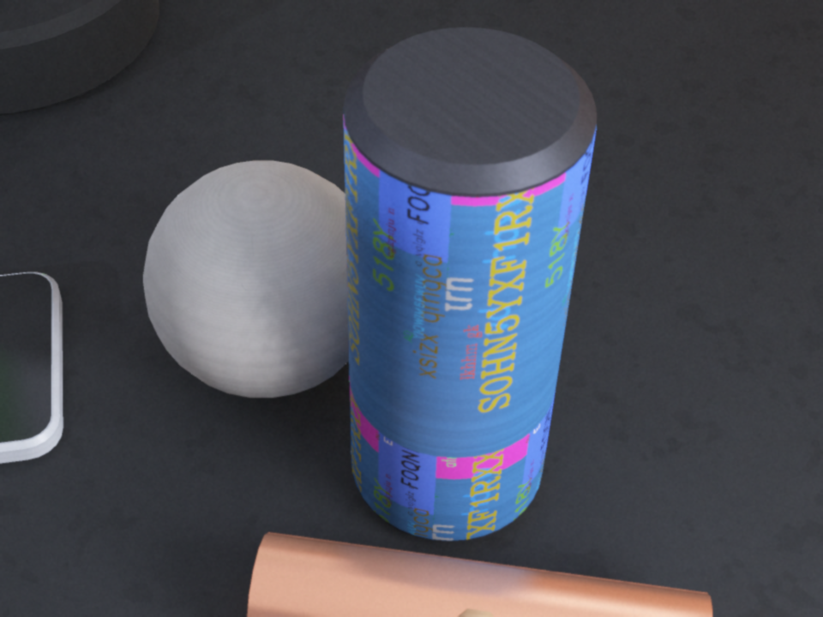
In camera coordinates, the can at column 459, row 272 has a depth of 0.28 m.
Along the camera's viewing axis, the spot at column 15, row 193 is 0.45 m out.
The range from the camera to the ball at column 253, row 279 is 0.35 m.
